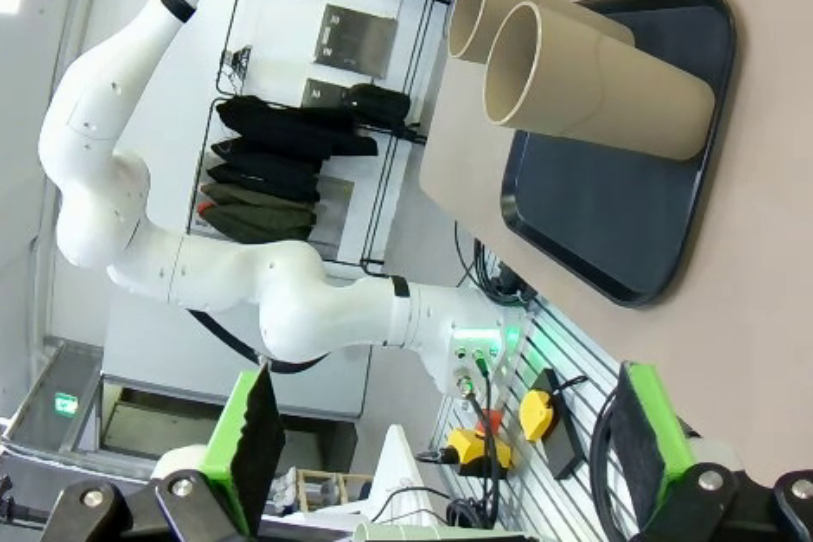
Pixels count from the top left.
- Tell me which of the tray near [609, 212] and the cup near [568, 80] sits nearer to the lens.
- The nearer one is the cup.
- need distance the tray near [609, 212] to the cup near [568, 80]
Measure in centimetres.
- I get 20 cm.
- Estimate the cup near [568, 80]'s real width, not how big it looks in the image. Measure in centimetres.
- It measures about 7 cm.
